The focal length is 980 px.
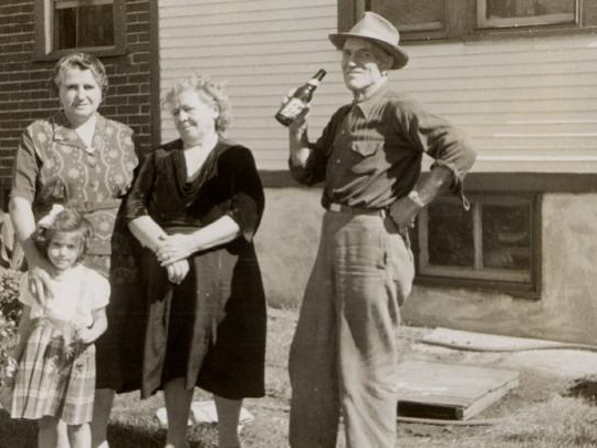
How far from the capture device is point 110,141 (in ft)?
14.5

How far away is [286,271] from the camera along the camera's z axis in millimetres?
9097

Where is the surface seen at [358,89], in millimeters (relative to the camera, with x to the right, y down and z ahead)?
(261, -584, 4226)

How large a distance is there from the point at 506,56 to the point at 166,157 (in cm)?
430

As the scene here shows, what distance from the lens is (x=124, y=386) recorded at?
4.46 m

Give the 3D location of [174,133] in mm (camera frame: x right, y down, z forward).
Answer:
(-1218, -888, 9594)

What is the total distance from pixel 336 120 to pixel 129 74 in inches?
225

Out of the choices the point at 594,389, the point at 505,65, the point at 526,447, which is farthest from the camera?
the point at 505,65

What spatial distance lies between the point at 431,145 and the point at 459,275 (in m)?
4.46

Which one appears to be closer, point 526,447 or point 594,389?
point 526,447

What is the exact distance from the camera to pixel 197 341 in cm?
430

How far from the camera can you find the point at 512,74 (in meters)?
7.83

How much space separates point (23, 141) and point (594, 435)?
128 inches

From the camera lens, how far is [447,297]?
8338 mm

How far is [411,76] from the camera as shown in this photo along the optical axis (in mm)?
8265

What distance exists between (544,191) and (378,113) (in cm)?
402

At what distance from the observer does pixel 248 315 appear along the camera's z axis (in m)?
4.38

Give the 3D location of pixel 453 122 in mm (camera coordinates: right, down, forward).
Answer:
(1291, -846, 8103)

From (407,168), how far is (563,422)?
2109 mm

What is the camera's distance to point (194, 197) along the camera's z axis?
4.29 metres

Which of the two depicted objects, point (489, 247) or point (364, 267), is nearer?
point (364, 267)

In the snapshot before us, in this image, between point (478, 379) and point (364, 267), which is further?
point (478, 379)

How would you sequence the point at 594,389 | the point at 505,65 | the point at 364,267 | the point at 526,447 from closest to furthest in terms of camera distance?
the point at 364,267
the point at 526,447
the point at 594,389
the point at 505,65
